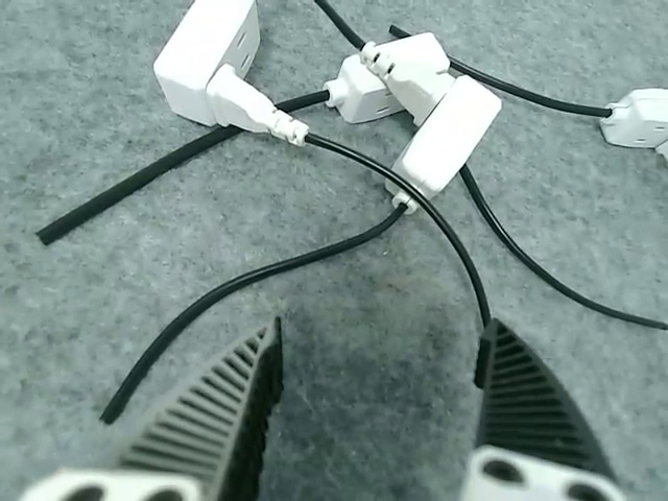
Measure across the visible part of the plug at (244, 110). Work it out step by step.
Real size ≈ 3.2 cm
Opposite edges: (209, 82), (280, 138)
Size in pixels = √((280 − 209)² + (138 − 82)²) = 90 px
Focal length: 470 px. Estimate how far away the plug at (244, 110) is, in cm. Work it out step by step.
Depth = focal length × real size / size in pixels = 470 × 3.2 / 90 = 16.7 cm
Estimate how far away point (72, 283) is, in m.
0.155
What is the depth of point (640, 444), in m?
0.188
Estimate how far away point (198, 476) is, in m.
0.075
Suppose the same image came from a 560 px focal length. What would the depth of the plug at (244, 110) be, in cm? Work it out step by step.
Depth = focal length × real size / size in pixels = 560 × 3.2 / 90 = 19.9 cm
